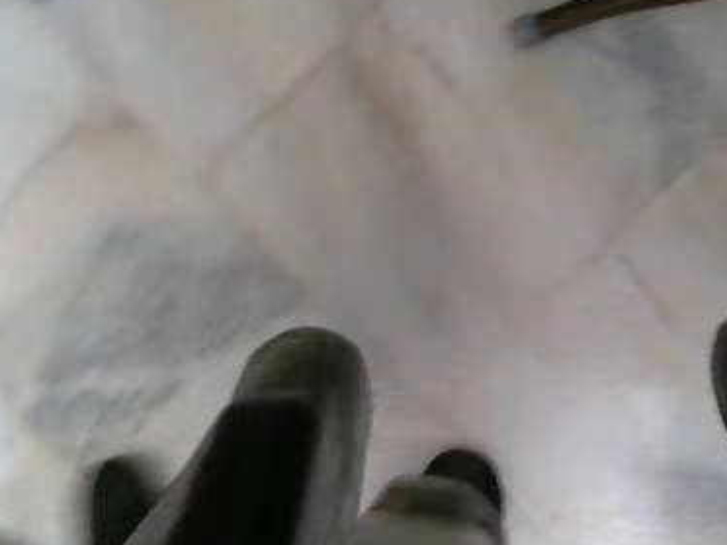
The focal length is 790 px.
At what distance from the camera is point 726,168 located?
600 millimetres

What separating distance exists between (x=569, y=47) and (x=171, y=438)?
1.492ft

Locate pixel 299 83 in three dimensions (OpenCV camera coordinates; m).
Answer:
(-0.051, -0.157, 0.684)

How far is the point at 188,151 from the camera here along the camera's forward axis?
696 millimetres

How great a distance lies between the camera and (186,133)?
698mm

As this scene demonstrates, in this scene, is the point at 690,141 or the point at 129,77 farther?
the point at 129,77

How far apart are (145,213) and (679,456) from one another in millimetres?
479

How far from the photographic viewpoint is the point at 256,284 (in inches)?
26.27

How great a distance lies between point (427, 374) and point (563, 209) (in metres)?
0.170

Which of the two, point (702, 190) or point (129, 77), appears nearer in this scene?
point (702, 190)

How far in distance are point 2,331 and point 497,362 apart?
42.0 cm

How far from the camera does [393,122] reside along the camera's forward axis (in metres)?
0.662

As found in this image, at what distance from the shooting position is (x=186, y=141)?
697mm

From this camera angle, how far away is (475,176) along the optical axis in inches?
25.23

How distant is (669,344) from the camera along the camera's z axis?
59.0 centimetres

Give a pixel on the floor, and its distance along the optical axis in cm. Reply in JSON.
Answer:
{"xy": [471, 153], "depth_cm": 64.4}

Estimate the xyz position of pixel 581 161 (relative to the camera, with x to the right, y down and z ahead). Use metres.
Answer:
(0.174, -0.089, 0.624)

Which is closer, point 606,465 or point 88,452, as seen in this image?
point 606,465
